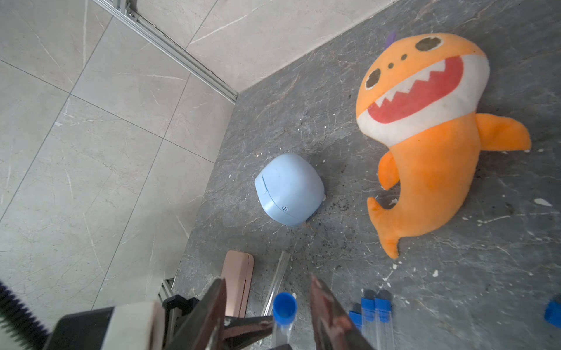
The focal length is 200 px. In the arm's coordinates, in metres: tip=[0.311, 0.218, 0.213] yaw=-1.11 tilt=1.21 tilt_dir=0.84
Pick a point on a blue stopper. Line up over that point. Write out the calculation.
Blue stopper: at (285, 305)
Going straight down, the gripper lands at: (401, 304)
Gap right in the picture ≈ -0.023 m
Gap up in the picture ≈ -0.005 m
Picture right, in the arm's axes = (cos(yaw), sin(yaw)) = (cos(-1.11), sin(-1.11)) = (0.445, -0.896)
Picture up, in the arm's axes = (-sin(yaw), cos(yaw)) = (0.896, 0.445)
Move = gap right * picture right + gap up * picture up = -0.023 * (0.445, -0.896) + (-0.005) * (0.896, 0.445) = (-0.015, 0.018) m
Target = tip + move = (0.311, 0.218) + (-0.015, 0.018) = (0.296, 0.236) m
Distance to move = sqrt((-0.015)^2 + 0.018^2) = 0.023 m
Lined up already (within 0.02 m)? 0.023 >= 0.02, so no
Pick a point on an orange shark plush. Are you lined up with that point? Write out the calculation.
Orange shark plush: at (425, 79)
Going straight down, the gripper lands at: (401, 304)
Gap right in the picture ≈ 0.103 m
Gap up in the picture ≈ 0.167 m
Picture right, in the arm's axes = (cos(yaw), sin(yaw)) = (cos(-1.11), sin(-1.11)) = (0.445, -0.896)
Picture up, in the arm's axes = (-sin(yaw), cos(yaw)) = (0.896, 0.445)
Move = gap right * picture right + gap up * picture up = 0.103 * (0.445, -0.896) + 0.167 * (0.896, 0.445) = (0.195, -0.018) m
Target = tip + move = (0.311, 0.218) + (0.195, -0.018) = (0.506, 0.200) m
Distance to move = sqrt(0.195^2 + (-0.018)^2) = 0.196 m
Lined up (within 0.02 m)? 0.196 >= 0.02, so no
